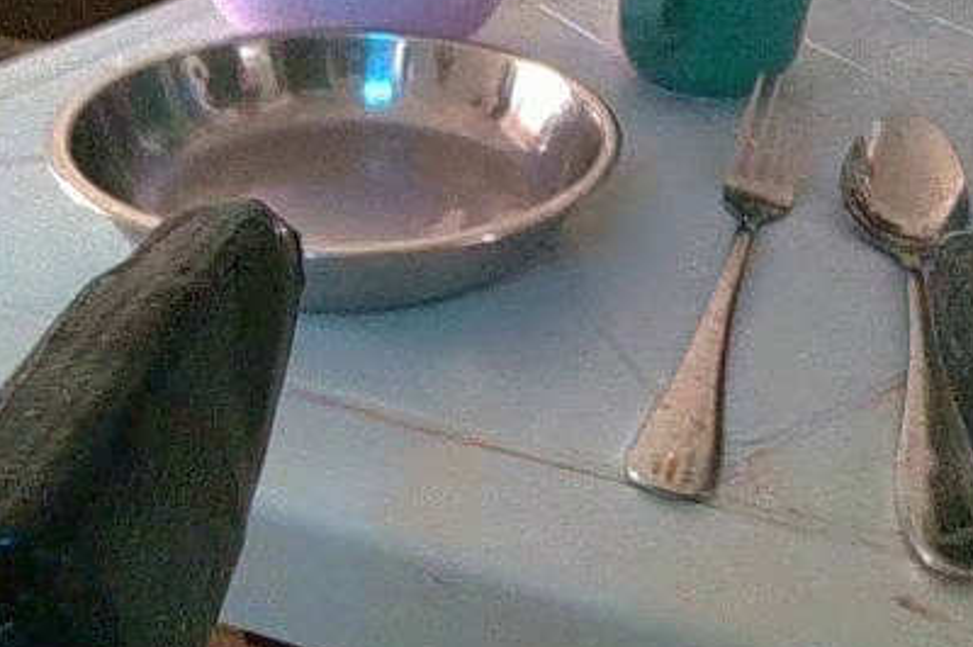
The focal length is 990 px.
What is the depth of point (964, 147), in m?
0.375
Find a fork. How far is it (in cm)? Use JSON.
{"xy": [675, 456], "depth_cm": 20.1}
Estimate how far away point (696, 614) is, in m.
0.173
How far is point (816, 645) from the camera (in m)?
0.167
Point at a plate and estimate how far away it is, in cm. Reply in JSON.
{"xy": [419, 159], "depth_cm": 32.2}
